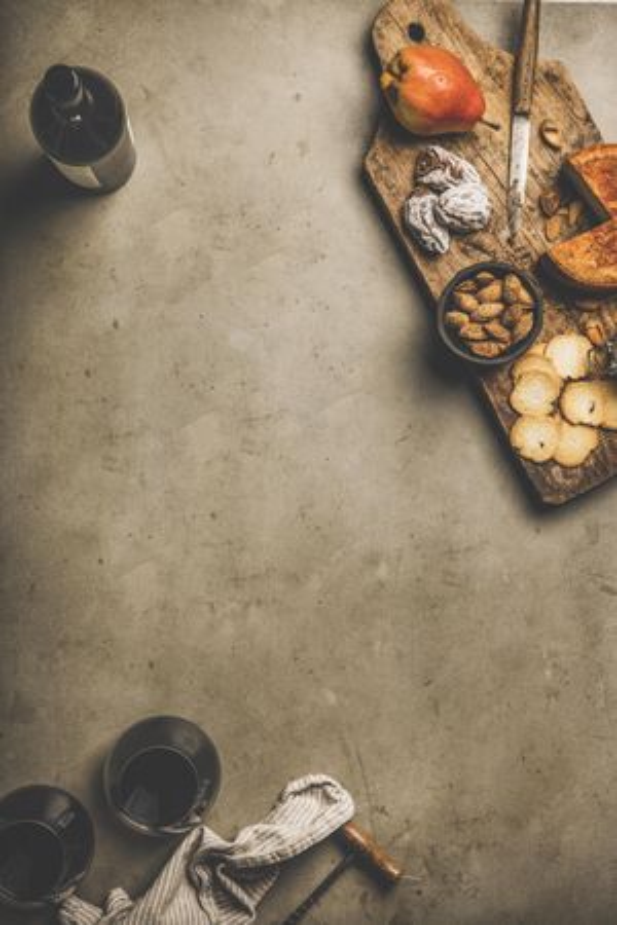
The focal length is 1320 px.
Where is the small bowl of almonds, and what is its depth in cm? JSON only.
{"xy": [490, 313], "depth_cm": 117.7}
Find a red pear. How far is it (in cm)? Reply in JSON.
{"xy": [432, 91], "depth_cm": 117.4}
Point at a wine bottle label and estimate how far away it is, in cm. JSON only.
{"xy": [103, 167], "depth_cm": 118.7}
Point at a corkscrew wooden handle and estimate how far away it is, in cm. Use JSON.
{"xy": [371, 852], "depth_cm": 117.6}
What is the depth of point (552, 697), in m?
1.23
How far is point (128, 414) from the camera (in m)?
1.22
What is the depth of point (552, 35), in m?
1.27
